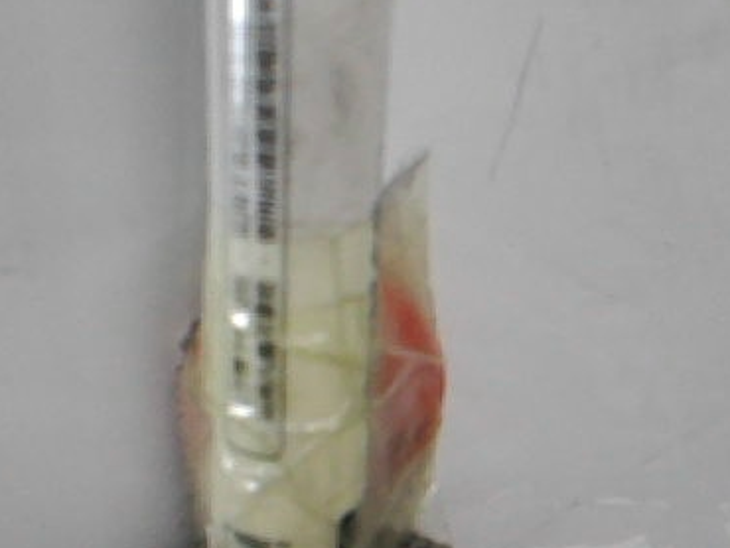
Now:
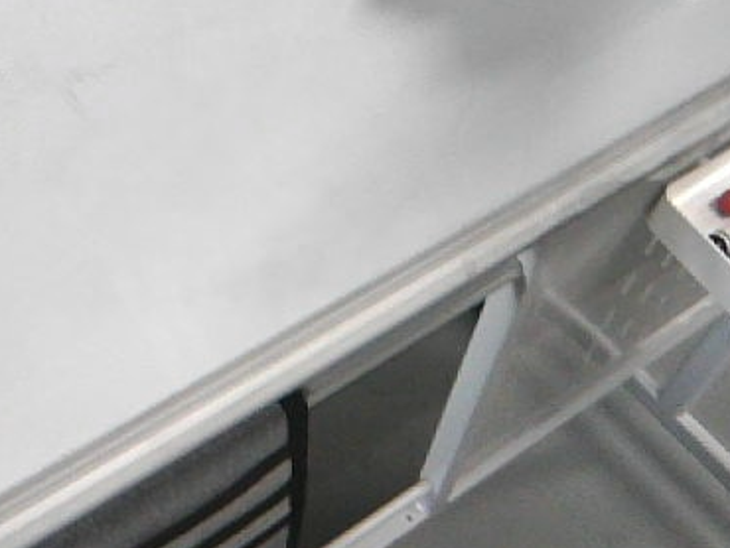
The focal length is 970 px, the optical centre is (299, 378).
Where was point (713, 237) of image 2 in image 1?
out of view
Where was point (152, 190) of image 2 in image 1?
out of view
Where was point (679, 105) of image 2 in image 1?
out of view
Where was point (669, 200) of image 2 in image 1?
out of view
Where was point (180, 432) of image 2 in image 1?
out of view
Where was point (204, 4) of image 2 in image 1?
out of view
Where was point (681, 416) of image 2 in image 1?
out of view
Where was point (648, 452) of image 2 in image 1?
out of view
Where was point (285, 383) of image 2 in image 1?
out of view
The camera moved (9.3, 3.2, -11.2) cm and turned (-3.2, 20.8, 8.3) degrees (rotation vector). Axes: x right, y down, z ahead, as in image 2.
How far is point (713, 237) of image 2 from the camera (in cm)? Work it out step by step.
Same point in image 1: out of view, so can't triangulate
Depth by eye ≈ 53.6 cm
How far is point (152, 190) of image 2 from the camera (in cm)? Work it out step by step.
Same point in image 1: out of view, so can't triangulate
Depth by eye ≈ 27.0 cm
